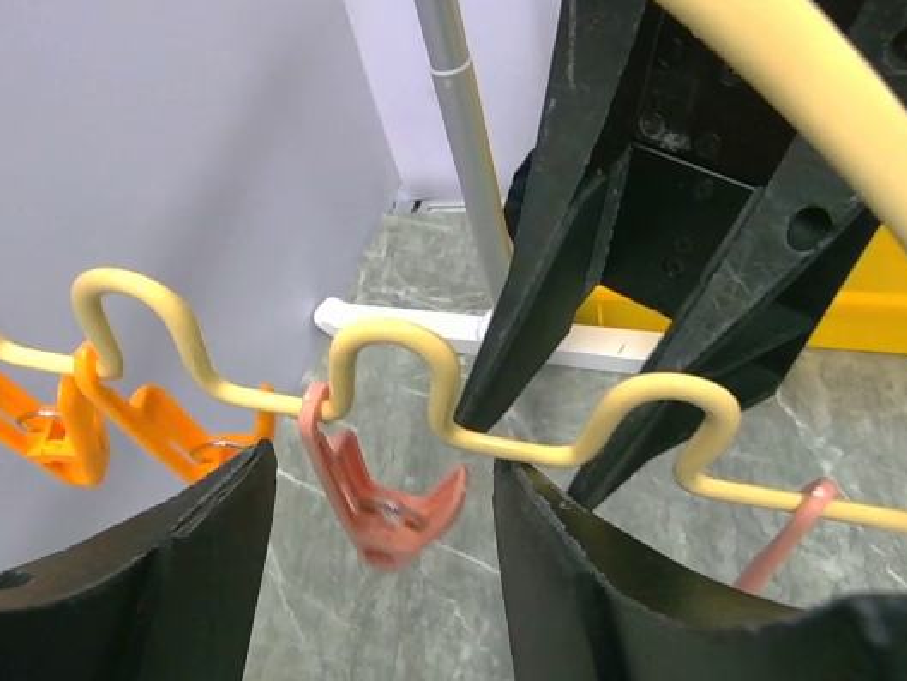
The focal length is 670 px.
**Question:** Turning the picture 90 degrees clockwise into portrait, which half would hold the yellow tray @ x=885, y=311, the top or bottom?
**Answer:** bottom

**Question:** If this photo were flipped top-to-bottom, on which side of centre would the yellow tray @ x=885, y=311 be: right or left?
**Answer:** right

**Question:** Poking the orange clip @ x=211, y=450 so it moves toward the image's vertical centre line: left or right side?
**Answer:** left

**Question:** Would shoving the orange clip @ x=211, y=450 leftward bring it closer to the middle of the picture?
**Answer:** no

